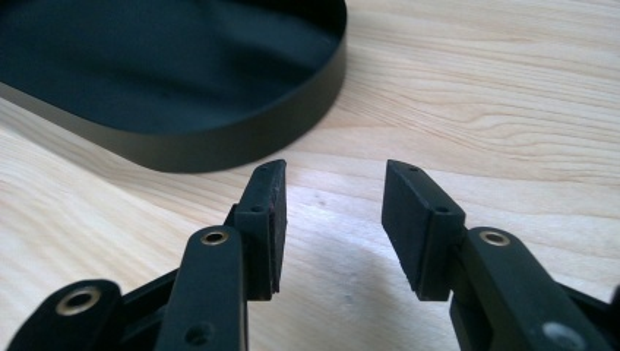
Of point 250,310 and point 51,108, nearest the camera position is point 250,310.
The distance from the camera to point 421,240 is eight centimetres.
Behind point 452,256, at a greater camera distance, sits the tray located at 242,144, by seven centimetres.
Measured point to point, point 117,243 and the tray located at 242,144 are seven centimetres apart.
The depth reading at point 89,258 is thirteen centimetres.
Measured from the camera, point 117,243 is fourteen centimetres away.
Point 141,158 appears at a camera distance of fifteen centimetres.
